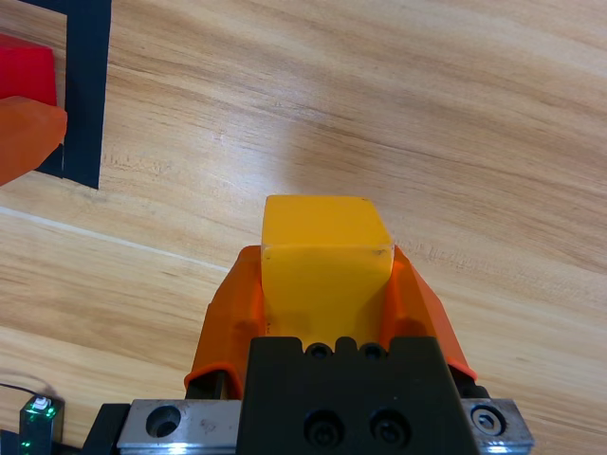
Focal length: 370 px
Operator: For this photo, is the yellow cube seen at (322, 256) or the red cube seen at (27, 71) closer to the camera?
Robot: the yellow cube
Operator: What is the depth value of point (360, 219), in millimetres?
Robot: 127 millimetres
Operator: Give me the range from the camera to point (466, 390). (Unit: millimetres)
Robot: 90 millimetres
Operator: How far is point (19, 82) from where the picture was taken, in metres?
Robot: 0.164 metres
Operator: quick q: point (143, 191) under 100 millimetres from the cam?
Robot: no
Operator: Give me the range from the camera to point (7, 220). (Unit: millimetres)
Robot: 217 millimetres
